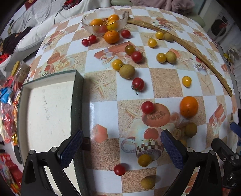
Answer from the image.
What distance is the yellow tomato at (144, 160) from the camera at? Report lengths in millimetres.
121 millimetres
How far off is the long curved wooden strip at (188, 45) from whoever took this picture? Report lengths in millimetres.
176 millimetres
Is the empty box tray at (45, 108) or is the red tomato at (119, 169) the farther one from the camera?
the empty box tray
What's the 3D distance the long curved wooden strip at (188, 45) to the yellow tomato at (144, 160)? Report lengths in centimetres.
30.4 centimetres
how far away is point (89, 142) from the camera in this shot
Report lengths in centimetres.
14.7 centimetres
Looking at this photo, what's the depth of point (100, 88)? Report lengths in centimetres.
16.7 centimetres
